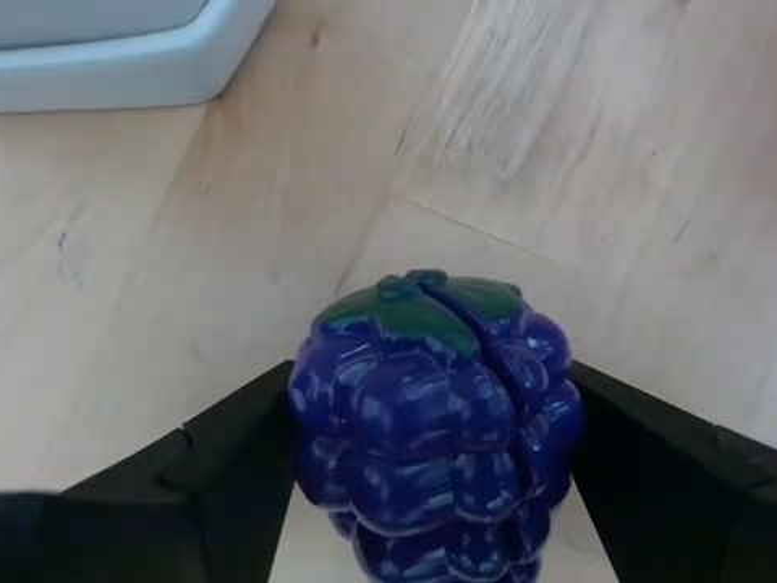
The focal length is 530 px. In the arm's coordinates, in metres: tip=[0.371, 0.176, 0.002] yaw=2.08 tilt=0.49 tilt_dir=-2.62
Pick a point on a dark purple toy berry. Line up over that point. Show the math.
Dark purple toy berry: at (433, 429)
Spot straight below the gripper: (432, 387)
Offset right in the picture ≈ -0.002 m
Offset up in the picture ≈ -0.004 m
Picture right, in the arm's axes = (cos(yaw), sin(yaw)) = (cos(2.08), sin(2.08)) = (-0.487, 0.873)
Picture up, in the arm's axes = (-sin(yaw), cos(yaw)) = (-0.873, -0.487)
Move = offset right × picture right + offset up × picture up = -0.002 × (-0.487, 0.873) + (-0.004) × (-0.873, -0.487) = (0.004, 0.000) m
New position = tip + move = (0.371, 0.176) + (0.004, 0.000) = (0.375, 0.176) m
Length of the move = √(0.004² + 0.000²) = 0.004 m
Lined up before moving (within 0.02 m)? 0.004 < 0.02, so yes
